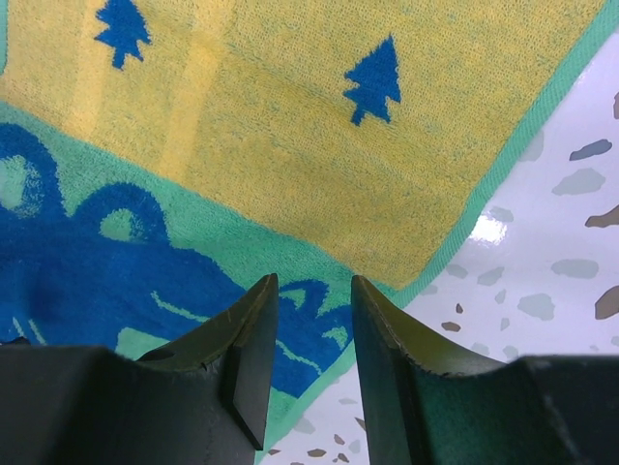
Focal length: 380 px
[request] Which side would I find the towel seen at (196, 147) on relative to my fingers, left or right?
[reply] left
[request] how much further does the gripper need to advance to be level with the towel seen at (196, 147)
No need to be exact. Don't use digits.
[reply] seventy-seven millimetres
